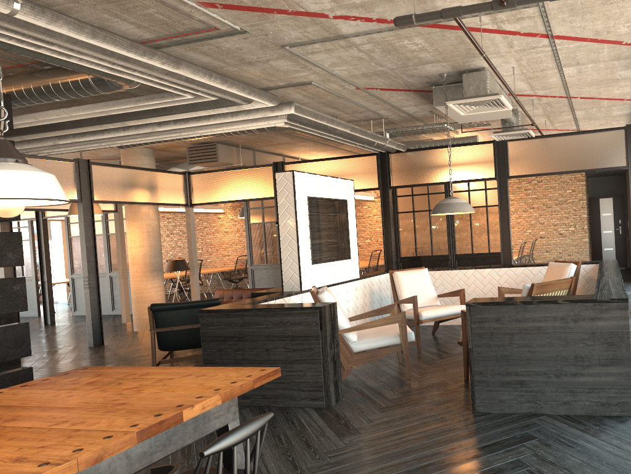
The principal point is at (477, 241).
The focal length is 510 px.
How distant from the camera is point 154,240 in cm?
880

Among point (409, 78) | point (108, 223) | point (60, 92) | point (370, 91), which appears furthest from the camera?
point (108, 223)

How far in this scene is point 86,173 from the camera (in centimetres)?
757

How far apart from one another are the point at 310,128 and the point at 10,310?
334cm

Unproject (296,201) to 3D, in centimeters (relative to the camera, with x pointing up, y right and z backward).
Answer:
(43, -194, -546)

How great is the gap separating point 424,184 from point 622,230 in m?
8.07

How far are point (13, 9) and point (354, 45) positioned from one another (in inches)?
93.9

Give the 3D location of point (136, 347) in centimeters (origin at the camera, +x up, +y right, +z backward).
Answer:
(-149, -481, -723)

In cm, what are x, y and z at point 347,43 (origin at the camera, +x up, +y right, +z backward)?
(178, -118, -460)

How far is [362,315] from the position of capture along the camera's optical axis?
531 centimetres

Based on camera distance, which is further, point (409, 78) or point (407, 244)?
point (407, 244)

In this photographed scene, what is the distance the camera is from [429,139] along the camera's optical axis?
955 centimetres

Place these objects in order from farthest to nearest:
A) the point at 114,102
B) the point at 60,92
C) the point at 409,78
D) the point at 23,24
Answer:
1. the point at 409,78
2. the point at 114,102
3. the point at 60,92
4. the point at 23,24

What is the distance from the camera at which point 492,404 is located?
3795mm

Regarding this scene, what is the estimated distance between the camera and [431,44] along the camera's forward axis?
4746mm

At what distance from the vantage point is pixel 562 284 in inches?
171

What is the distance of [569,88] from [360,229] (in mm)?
8564

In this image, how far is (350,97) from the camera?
6400mm

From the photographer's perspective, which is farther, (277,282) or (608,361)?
(277,282)

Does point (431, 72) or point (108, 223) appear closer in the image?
point (431, 72)

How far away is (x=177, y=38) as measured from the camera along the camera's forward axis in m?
4.26

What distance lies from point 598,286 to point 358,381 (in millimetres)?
2397

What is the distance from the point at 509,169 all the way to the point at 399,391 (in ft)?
14.5
